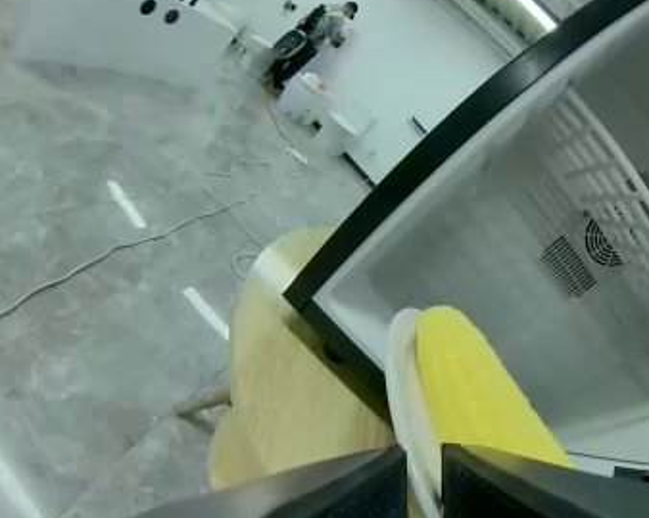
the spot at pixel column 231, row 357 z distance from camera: 218 mm
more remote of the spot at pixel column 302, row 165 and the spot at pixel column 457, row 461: the spot at pixel column 302, row 165
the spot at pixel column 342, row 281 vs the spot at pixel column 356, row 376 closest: the spot at pixel column 342, row 281
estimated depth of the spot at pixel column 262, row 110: 3070 mm
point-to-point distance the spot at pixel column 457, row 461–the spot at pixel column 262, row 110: 3483 mm
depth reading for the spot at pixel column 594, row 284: 285 mm
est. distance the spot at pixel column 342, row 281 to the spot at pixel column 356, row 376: 107 mm
